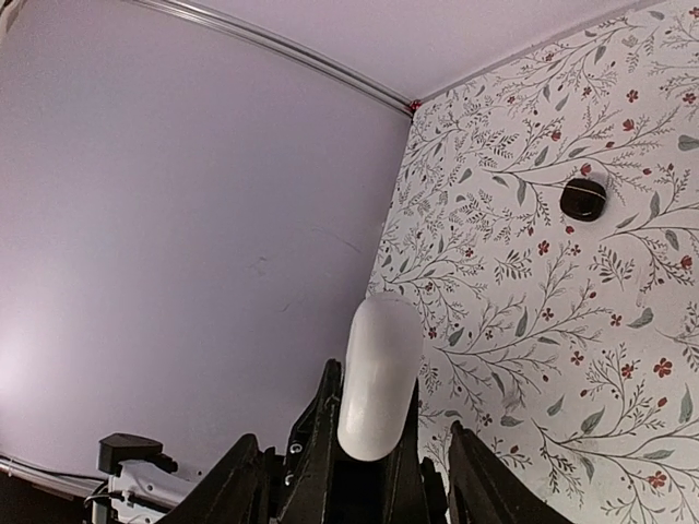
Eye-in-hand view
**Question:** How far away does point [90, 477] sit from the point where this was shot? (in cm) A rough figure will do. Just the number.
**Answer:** 55

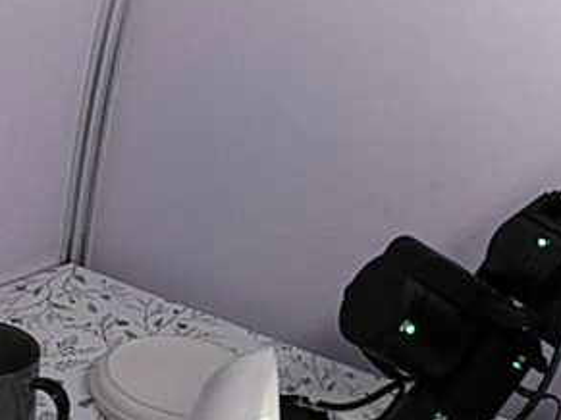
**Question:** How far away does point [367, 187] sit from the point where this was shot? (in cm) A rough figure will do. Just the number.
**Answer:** 78

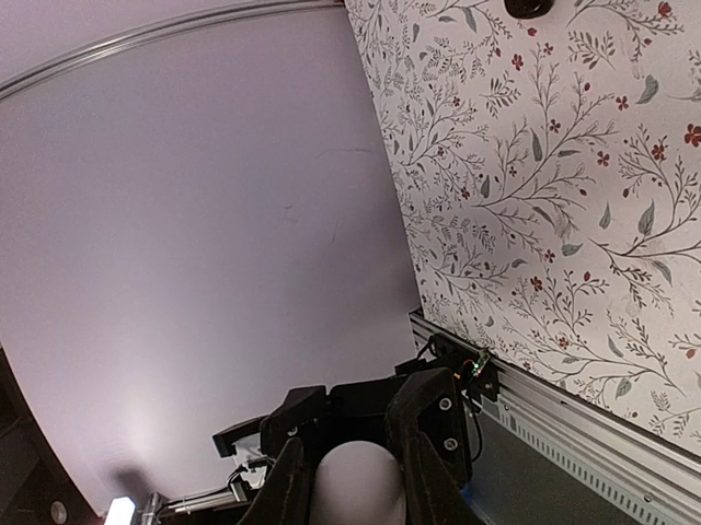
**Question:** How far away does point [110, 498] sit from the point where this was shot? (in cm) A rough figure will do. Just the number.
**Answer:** 66

